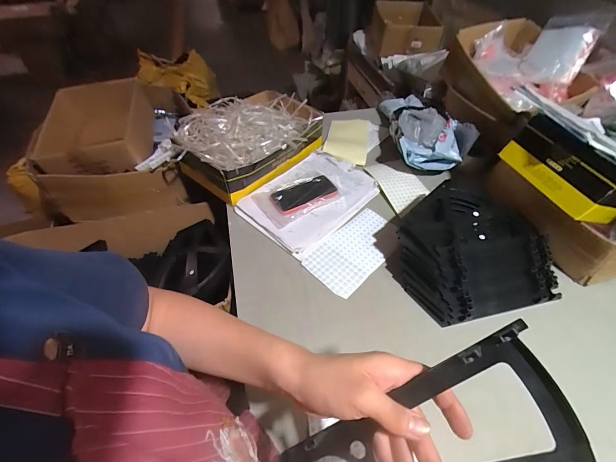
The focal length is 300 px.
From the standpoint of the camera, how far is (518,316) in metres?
0.574

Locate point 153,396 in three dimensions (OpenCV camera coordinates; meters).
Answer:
(-0.107, 0.115, 0.211)

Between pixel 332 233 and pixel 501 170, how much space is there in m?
0.437

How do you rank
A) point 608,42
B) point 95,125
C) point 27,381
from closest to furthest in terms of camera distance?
1. point 27,381
2. point 608,42
3. point 95,125

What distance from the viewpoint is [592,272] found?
1.931 feet

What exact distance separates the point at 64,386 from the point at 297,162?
725 millimetres

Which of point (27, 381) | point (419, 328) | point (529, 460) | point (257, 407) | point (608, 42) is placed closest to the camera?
point (27, 381)

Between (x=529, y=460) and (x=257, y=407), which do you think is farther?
(x=257, y=407)

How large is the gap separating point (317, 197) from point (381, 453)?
0.536 meters

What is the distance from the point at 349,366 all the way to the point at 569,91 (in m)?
1.008

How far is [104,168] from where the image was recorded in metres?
0.845

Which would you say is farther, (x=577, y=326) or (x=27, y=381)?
(x=577, y=326)

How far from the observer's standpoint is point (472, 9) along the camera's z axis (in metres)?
1.158

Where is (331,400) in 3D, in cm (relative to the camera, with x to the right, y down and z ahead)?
(1.9, 13.7, 24.6)

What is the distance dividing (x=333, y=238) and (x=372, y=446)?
446 millimetres

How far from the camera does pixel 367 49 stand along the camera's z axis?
4.621 ft

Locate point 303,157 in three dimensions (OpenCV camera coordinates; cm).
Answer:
(-1.2, -20.4, 84.3)

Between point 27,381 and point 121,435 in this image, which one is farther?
point 121,435

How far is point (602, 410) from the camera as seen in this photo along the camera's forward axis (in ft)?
1.575

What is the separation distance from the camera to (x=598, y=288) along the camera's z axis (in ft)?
2.001

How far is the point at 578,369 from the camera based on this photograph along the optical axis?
0.523 meters

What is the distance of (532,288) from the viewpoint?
1.910 feet

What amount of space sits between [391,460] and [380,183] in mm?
631
